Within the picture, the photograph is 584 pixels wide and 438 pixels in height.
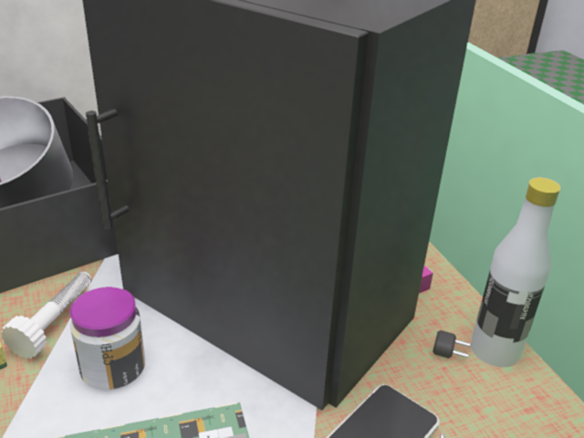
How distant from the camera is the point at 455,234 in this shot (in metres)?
1.193

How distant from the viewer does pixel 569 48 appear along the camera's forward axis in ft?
8.534

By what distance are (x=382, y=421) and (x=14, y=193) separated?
1.758 feet

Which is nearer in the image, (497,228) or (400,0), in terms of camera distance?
(400,0)

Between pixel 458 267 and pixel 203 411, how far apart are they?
714mm

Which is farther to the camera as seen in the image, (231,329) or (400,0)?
(231,329)

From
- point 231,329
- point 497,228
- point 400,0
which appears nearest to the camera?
point 400,0

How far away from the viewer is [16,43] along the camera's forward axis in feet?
3.290

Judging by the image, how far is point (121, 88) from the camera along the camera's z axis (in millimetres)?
647

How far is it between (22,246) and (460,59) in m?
0.573

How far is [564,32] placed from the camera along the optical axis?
8.458ft

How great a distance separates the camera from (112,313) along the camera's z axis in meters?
0.661

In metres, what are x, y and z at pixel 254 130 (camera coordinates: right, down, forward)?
(-0.033, -0.078, 0.561)

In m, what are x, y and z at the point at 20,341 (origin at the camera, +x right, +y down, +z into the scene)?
(-0.307, 0.139, 0.715)

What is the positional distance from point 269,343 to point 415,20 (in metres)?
0.364

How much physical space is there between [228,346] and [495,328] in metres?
0.306

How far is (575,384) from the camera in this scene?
0.964m

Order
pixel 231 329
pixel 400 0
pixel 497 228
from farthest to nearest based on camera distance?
pixel 497 228
pixel 231 329
pixel 400 0

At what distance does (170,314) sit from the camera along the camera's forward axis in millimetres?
784

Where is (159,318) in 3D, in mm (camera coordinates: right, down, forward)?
(-166, 124, 795)

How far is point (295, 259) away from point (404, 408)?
21.7 cm

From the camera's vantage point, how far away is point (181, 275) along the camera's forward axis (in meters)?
0.732
